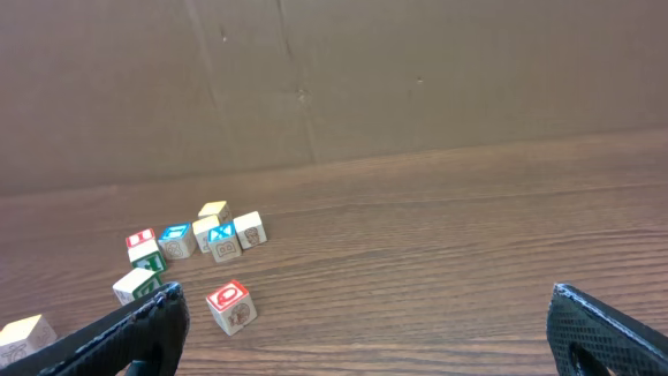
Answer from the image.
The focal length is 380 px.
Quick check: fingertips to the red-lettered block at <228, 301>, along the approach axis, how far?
Close to 0.180 metres.
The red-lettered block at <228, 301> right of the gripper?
No.
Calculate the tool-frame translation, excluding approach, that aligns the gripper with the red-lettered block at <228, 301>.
It's 0.123 metres left and 0.177 metres down in the gripper's frame.
